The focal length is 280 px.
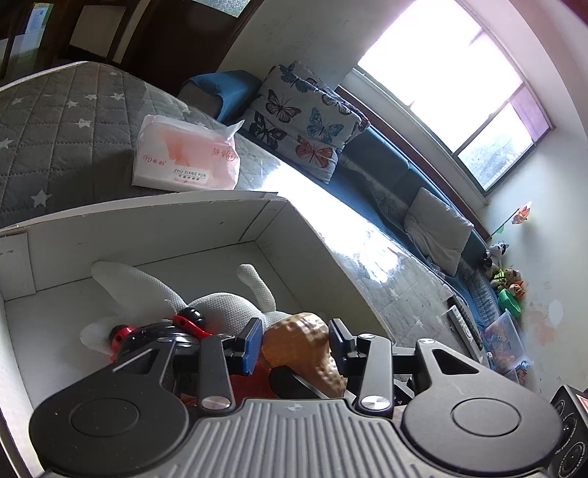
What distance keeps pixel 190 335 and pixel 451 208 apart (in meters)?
2.135

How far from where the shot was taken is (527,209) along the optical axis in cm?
182.9

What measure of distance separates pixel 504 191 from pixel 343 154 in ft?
6.765

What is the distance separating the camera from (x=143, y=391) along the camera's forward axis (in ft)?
0.201

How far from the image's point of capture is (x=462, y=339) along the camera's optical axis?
0.525m

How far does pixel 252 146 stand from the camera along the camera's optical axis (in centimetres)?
47.5

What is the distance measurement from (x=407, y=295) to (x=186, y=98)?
1112 millimetres

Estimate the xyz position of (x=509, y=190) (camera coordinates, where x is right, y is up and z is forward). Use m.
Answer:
(2.325, 0.751, 2.232)

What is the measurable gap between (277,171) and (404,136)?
2.267 meters

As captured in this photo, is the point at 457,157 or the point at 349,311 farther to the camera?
the point at 457,157

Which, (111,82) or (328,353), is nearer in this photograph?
(328,353)

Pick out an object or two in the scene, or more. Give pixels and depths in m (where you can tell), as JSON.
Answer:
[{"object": "tan peanut toy", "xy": [298, 346], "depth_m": 0.142}, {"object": "black-haired doll", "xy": [158, 335]}, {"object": "white plush", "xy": [228, 309], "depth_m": 0.173}, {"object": "pink tissue pack", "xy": [184, 158], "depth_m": 0.250}, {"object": "open white box", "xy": [147, 235], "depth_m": 0.182}]

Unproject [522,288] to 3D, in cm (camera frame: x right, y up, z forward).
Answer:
(191.3, -24.5, 170.6)

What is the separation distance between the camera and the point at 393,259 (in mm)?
535

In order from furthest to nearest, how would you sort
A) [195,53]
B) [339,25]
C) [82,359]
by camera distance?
[195,53] → [339,25] → [82,359]

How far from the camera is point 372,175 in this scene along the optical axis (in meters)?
1.790

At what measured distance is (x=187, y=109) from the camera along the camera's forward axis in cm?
42.6

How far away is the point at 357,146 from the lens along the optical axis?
5.537 feet
